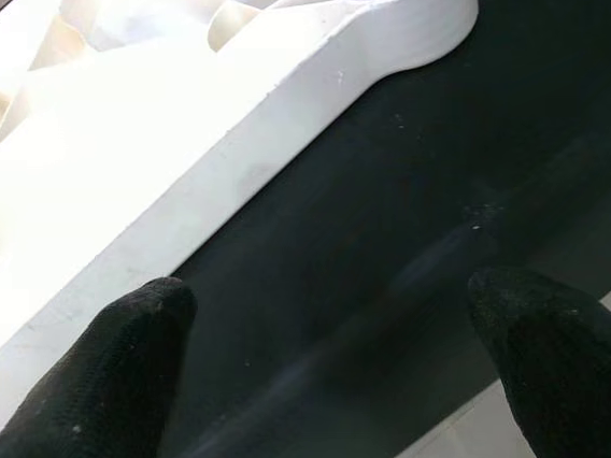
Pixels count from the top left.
**Question:** What's the camera depth reading for the surface at (434, 183)? (in centimeters) Roughly is fine.
**Answer:** 16

**Question:** Please compute the straight-line distance between the surface at (396, 46) and the surface at (434, 183). (in centimeters) Roughly is fine.
**Answer:** 6

**Question:** Would you say the surface at (145, 256) sits under 8 centimetres away from the camera?
**Answer:** Nope.

**Question:** What's the depth to the surface at (485, 146)? (in centimeters) Roughly is fine.
**Answer:** 16

**Question:** Measured from the camera, is the surface at (396, 46) farther than the surface at (586, 304)?
**Answer:** Yep.

